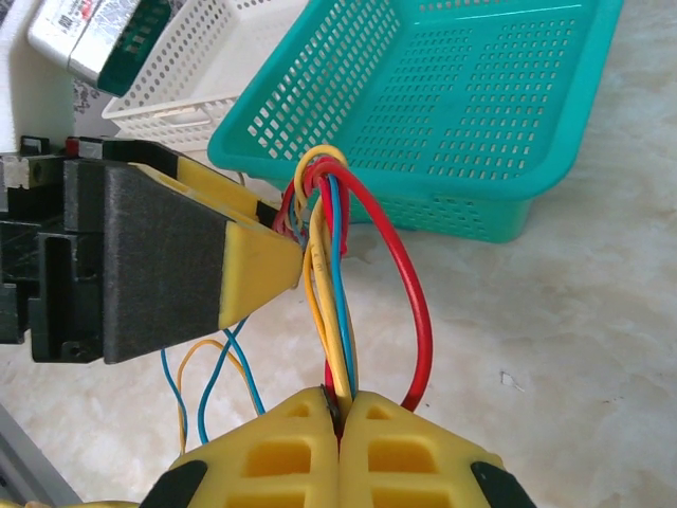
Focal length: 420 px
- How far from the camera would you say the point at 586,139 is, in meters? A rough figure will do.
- 0.33 meters.
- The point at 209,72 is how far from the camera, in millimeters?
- 645 millimeters.
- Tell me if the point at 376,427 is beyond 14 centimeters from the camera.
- No.
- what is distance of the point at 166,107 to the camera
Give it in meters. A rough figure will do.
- 0.45 meters.
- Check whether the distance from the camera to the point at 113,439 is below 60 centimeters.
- Yes.
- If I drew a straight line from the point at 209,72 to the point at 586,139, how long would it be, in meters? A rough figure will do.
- 0.55 meters.
